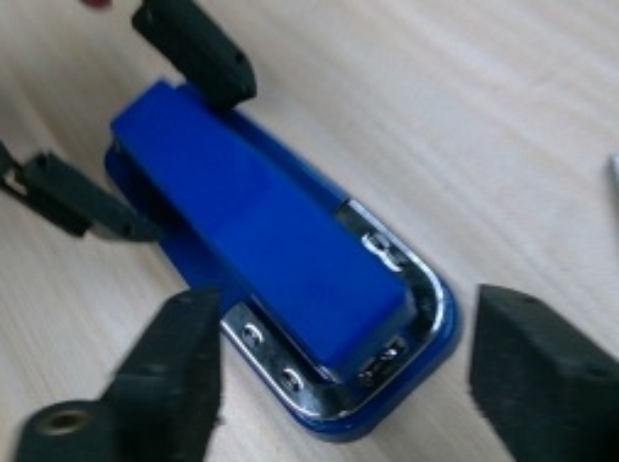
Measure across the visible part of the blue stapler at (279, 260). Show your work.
Actual size ≈ 11.5 cm
Opposite edges: (127, 107), (410, 391)
Apparent size = √((410 − 127)² + (391 − 107)²) = 401 px
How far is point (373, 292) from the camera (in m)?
0.105
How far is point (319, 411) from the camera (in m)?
0.140
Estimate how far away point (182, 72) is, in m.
0.172
